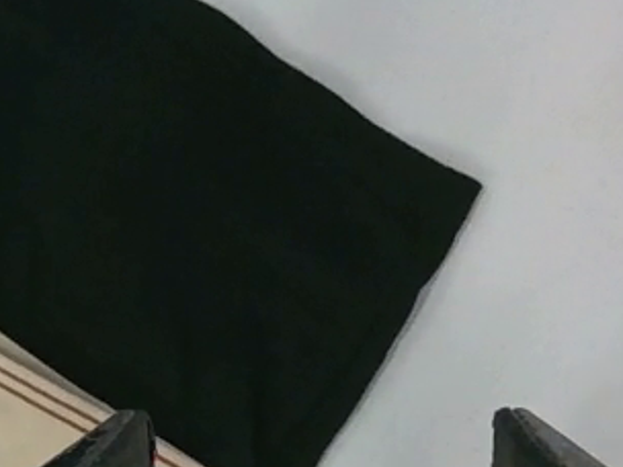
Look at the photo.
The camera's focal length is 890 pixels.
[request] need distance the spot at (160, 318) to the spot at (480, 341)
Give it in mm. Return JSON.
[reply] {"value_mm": 101}
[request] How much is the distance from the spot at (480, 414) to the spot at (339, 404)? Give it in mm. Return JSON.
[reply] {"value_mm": 46}
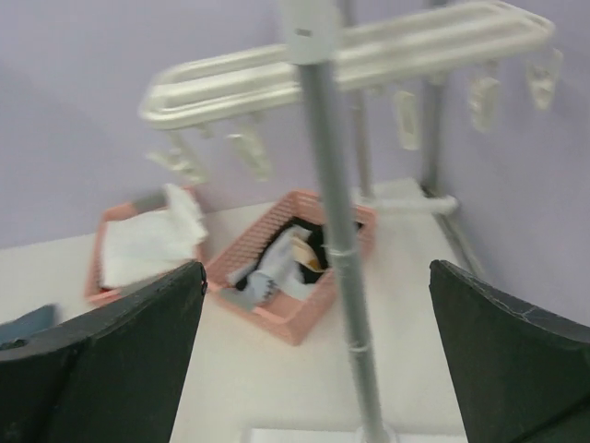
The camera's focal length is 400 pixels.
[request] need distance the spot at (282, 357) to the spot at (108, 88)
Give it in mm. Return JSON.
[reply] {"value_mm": 618}
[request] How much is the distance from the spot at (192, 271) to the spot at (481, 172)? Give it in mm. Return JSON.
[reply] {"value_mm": 677}
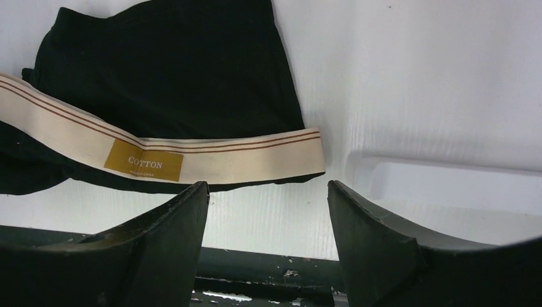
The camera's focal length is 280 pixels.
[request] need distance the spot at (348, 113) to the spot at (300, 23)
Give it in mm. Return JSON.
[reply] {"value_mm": 77}
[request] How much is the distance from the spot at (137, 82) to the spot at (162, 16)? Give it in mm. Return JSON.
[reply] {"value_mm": 56}
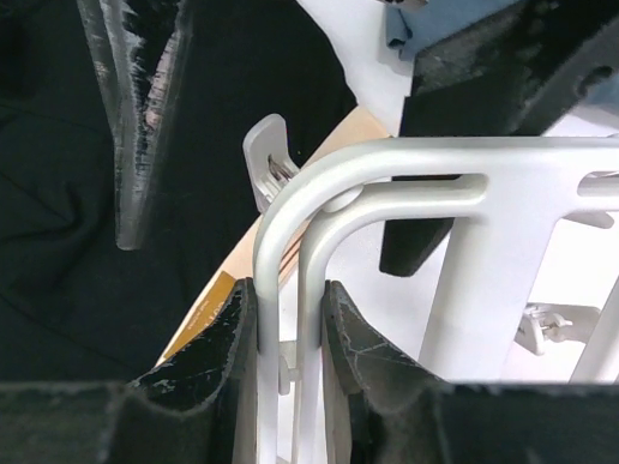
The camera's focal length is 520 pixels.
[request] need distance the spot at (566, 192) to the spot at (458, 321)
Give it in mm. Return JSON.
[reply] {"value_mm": 45}
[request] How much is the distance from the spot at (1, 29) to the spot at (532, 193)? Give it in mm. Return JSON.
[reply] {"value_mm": 257}
